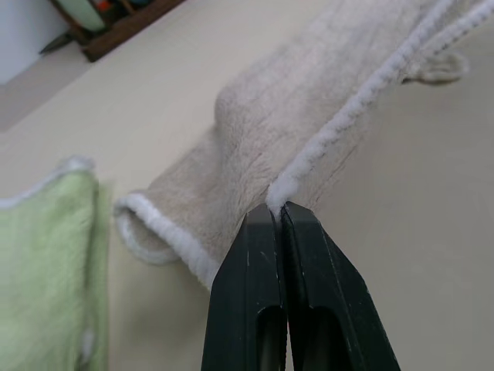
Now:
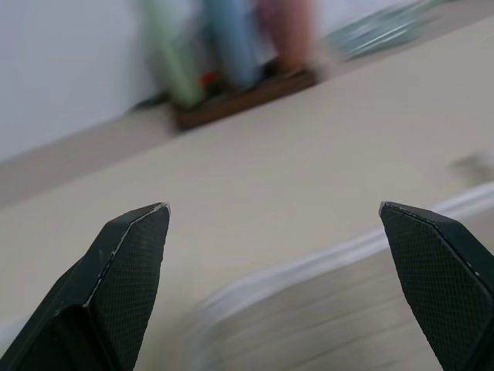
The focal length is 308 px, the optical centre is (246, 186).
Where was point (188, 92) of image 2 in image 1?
[91, 18]
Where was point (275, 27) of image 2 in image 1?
out of view
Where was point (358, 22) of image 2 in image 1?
out of view
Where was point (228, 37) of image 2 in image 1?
out of view
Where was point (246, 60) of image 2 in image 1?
out of view
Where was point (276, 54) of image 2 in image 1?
out of view
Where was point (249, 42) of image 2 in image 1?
out of view
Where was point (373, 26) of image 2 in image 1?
out of view
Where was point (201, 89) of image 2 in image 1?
[103, 13]
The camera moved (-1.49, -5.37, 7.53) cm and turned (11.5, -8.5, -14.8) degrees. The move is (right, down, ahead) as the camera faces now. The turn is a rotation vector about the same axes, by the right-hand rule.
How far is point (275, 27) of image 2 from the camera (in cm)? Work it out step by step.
In image 1: out of view, so can't triangulate
Depth by eye ~ 37.6 cm
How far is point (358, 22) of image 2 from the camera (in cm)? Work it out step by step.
In image 1: out of view, so can't triangulate
Depth by eye ~ 50.8 cm
